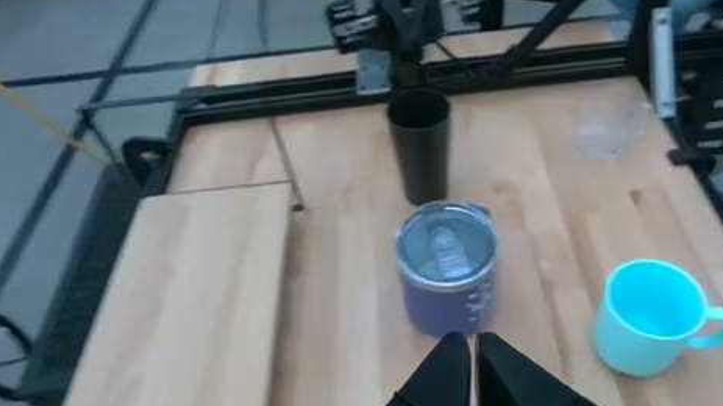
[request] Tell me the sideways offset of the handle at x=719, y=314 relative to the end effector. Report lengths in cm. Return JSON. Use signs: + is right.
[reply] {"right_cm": 25.0}
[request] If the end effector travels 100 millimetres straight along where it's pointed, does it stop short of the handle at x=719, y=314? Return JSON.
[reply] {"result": true}
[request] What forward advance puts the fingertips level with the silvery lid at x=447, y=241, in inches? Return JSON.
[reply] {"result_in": 14.8}
